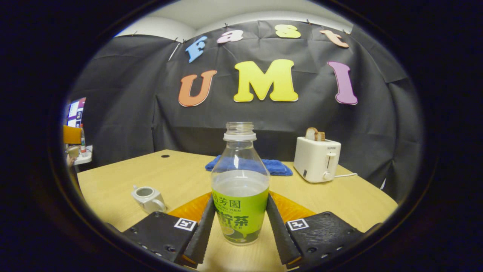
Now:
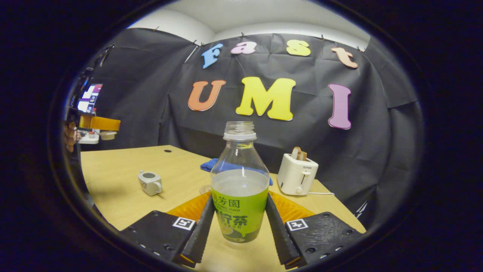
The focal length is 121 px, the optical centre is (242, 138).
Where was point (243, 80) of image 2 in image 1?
[236, 66]
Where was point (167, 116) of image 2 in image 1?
[158, 119]
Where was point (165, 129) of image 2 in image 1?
[159, 132]
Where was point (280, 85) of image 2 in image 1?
[277, 66]
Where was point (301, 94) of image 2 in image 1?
[302, 73]
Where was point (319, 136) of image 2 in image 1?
[329, 114]
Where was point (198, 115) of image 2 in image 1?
[192, 111]
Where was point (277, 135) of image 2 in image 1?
[285, 119]
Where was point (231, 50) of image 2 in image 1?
[217, 40]
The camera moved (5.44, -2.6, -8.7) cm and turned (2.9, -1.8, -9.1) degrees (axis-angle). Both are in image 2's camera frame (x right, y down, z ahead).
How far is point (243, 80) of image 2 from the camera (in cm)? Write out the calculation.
Match in image 1: (236, 66)
Lens distortion: too large to triangulate
Depth ≈ 77.6 cm
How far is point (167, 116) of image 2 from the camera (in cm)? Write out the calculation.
Match in image 1: (158, 119)
Lens distortion: too large to triangulate
Depth ≈ 101.9 cm
